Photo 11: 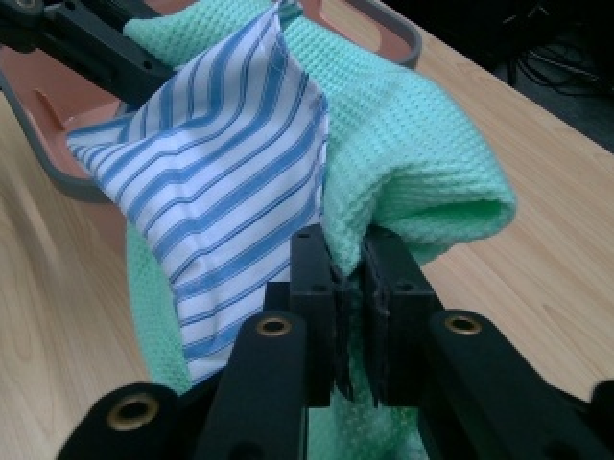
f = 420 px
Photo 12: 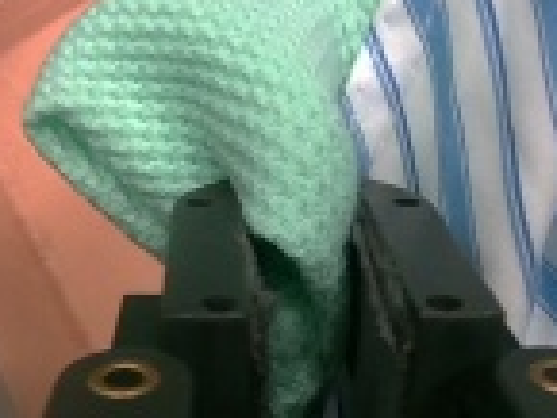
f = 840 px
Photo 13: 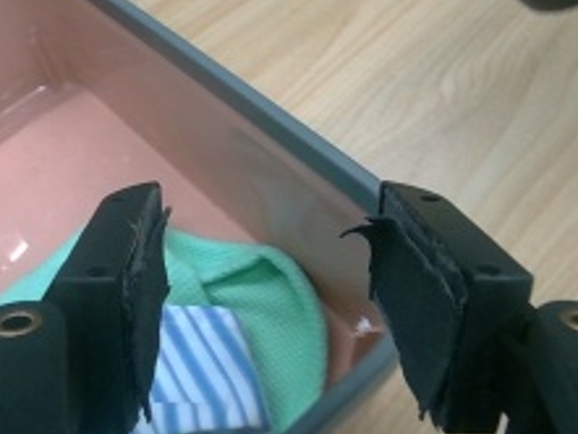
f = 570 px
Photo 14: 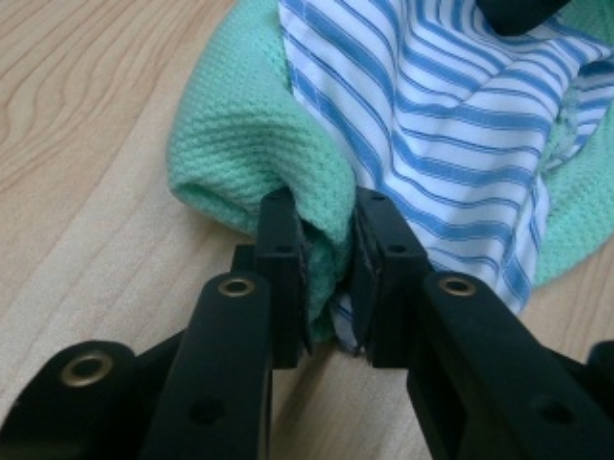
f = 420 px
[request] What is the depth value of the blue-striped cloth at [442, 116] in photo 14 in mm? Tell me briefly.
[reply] About 124mm from the camera.
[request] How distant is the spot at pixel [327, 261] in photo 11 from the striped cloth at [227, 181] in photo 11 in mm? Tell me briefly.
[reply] roughly 43mm
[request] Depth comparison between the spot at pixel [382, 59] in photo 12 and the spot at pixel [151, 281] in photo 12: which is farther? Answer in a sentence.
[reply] The spot at pixel [151, 281] in photo 12 sits farther back.
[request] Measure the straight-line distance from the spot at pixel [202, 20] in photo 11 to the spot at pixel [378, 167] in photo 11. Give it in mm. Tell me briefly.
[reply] Looks like 72mm.
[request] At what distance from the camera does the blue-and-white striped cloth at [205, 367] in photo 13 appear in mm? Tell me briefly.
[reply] 195mm, roughly.
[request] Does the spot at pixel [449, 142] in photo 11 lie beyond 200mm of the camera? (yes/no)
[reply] No.
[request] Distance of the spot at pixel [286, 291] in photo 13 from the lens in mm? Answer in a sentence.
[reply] That's 221mm.
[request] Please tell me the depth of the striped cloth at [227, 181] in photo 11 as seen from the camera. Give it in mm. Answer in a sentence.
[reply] Its depth is about 114mm.
